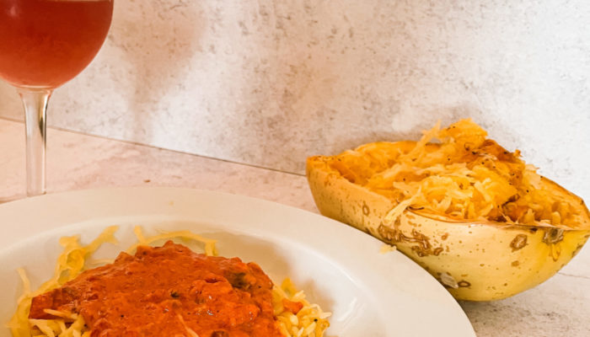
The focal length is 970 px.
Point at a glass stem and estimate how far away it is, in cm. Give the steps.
Location: (35, 137)
Edges: (35, 88), (36, 195)
Size in pixels = sqrt((36 - 35)^2 + (195 - 88)^2) = 107 px
Actual size ≈ 6.2 cm
Depth = focal length * actual size / size in pixels = 970 * 6.2 / 107 = 56.2 cm
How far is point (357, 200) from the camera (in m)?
0.541
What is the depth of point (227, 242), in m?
0.548
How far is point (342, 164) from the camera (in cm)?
58.9
